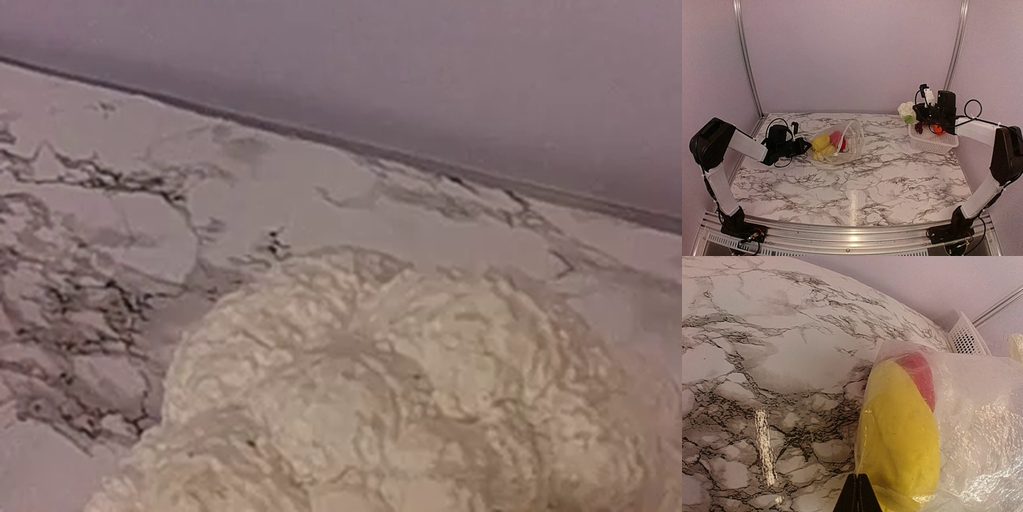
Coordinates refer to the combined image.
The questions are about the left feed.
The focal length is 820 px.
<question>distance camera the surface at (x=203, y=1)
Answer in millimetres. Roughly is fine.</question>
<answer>468 mm</answer>
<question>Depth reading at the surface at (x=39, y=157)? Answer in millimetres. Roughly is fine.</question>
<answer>501 mm</answer>
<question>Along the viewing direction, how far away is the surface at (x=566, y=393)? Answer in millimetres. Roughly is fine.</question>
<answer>106 mm</answer>
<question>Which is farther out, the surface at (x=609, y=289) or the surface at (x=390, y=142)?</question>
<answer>the surface at (x=390, y=142)</answer>
